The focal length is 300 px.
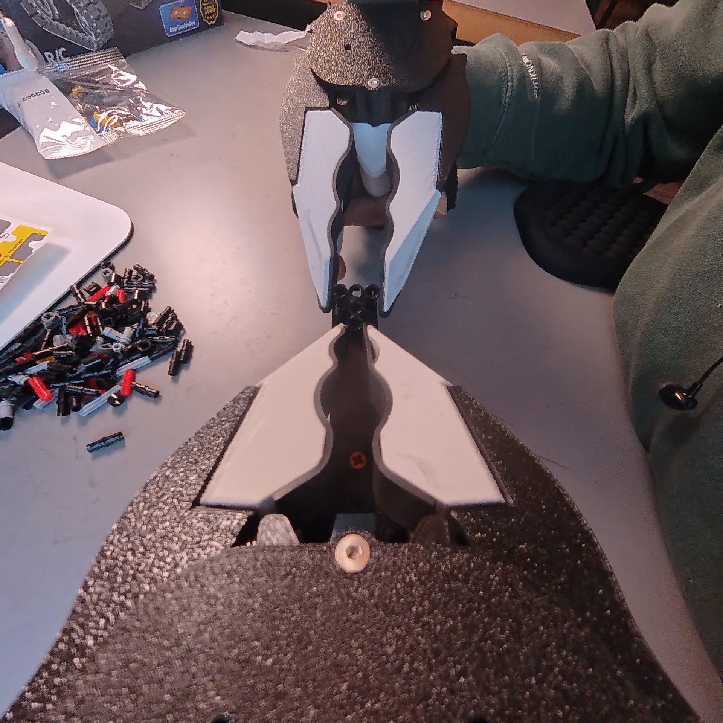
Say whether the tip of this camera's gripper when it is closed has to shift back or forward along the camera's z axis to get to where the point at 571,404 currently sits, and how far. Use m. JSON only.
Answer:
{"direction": "forward", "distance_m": 0.062}

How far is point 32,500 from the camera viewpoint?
153 mm

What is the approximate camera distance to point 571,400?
21.6 cm

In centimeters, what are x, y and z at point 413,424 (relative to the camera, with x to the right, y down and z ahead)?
(1.4, 1.7, 8.3)

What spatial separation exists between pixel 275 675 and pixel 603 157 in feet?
1.376

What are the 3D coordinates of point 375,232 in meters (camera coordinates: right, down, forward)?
(0.013, -0.116, 0.272)

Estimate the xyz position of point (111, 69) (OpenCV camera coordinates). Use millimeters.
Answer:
(-253, -295, 307)

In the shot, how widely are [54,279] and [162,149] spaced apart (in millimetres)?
168

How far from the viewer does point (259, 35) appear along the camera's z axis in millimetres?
393

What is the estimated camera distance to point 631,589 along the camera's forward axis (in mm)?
166

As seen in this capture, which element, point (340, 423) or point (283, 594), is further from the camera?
point (340, 423)

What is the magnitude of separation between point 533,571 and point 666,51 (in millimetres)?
398

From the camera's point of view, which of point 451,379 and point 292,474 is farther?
point 451,379

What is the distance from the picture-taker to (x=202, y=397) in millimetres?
188

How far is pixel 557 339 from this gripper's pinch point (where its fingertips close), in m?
0.177

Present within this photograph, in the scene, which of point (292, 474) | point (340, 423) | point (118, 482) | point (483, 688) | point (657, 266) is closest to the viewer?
point (483, 688)

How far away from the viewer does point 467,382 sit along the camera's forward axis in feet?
0.702

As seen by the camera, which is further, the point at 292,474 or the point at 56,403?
the point at 56,403

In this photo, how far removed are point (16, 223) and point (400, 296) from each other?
0.280 m

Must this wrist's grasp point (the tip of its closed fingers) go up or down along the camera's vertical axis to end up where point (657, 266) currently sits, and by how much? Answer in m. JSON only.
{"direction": "up", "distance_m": 0.052}

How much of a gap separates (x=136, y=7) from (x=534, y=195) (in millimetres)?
480

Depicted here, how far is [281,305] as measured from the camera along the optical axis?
0.225 metres

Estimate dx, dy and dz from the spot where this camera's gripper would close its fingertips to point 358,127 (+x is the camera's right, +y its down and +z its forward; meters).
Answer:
(-0.002, -0.118, 0.020)

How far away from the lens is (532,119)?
10.06 inches

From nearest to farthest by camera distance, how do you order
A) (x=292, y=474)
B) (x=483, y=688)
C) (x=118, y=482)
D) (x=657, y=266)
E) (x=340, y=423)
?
(x=483, y=688) → (x=292, y=474) → (x=340, y=423) → (x=118, y=482) → (x=657, y=266)

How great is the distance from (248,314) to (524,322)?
0.213 metres

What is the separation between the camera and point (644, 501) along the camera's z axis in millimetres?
189
